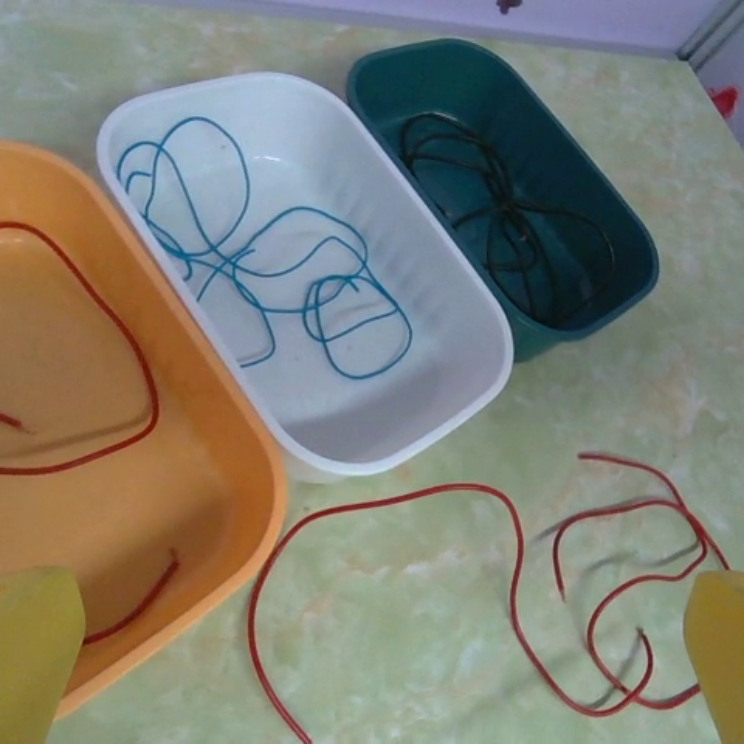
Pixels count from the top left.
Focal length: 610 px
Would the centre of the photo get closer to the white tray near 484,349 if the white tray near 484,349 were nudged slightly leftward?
Yes
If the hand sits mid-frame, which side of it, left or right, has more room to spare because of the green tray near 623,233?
Left
